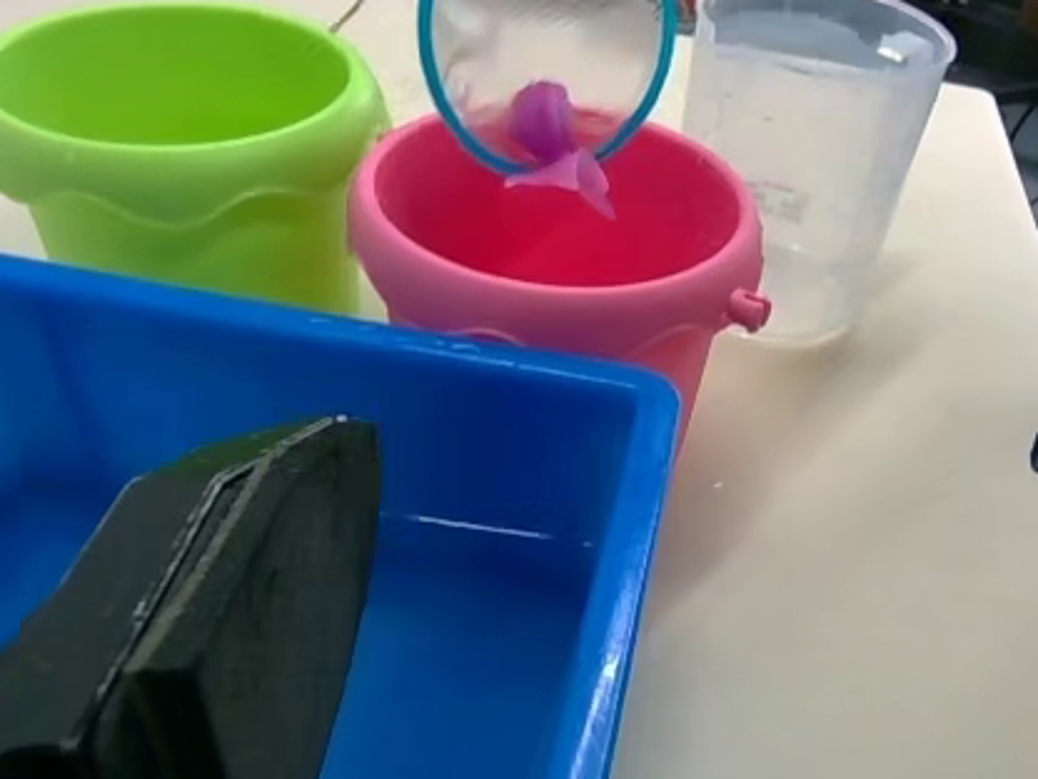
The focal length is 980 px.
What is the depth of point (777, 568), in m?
0.299
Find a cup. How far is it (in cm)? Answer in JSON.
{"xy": [173, 171], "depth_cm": 24.9}
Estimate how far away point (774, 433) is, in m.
0.349
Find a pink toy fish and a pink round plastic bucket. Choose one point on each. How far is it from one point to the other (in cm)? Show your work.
Pink toy fish: pixel (540, 113), depth ≈ 26.3 cm
Pink round plastic bucket: pixel (595, 295), depth ≈ 23.4 cm
Gap in the image plane ≈ 5.7 cm
Depth gap = 26.3 - 23.4 = 2.9 cm
Distance = sqrt(gap in the image plane^2 + depth gap^2) = sqrt(5.7^2 + 2.9^2) = 6.4 cm
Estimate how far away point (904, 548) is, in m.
0.314
